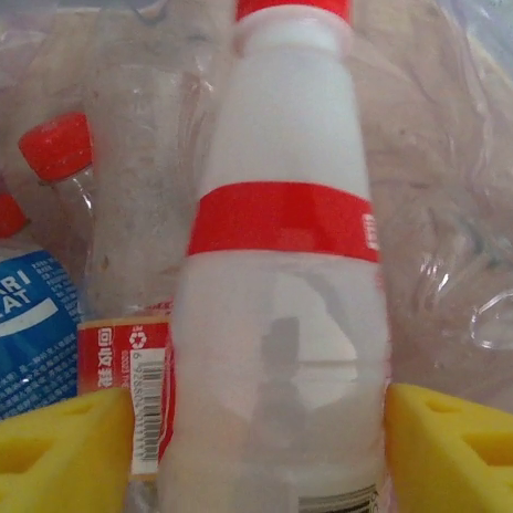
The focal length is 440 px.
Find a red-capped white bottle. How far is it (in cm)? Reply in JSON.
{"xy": [282, 303], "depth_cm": 8.0}
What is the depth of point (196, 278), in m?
0.089
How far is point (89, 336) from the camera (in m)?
0.129
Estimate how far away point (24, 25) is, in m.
0.157
